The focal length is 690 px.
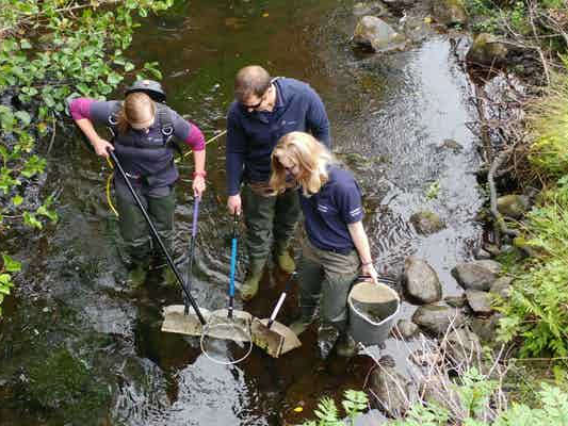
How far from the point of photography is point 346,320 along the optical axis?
503cm

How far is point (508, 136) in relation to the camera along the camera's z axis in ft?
24.1

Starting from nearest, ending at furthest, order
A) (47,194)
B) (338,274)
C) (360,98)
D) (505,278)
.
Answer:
(338,274)
(505,278)
(47,194)
(360,98)

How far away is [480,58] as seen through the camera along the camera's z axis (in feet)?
31.4

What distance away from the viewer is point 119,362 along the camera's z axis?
17.1ft

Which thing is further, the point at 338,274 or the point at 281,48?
the point at 281,48

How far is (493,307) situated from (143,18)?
7108 mm

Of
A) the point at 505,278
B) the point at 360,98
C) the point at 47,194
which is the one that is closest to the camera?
the point at 505,278

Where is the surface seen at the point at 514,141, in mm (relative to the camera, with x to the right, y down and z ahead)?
(2312, -728, 7193)

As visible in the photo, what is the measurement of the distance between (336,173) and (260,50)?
5.73m

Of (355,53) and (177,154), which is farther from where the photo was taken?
(355,53)

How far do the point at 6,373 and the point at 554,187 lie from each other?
4869 millimetres

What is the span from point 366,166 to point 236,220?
2646 millimetres

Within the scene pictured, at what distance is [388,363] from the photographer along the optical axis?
209 inches

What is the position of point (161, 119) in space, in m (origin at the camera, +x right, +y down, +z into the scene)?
(-0.88, -0.67, 4.89)

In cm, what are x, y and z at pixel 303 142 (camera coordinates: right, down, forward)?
(11, -43, 420)

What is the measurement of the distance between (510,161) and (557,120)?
2.01 ft

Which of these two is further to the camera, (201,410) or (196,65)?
(196,65)

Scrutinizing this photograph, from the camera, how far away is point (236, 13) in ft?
34.8

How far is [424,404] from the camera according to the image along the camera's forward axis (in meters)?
4.65

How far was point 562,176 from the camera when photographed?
6411 mm

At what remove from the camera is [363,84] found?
359 inches

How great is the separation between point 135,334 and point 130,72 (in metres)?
4.51
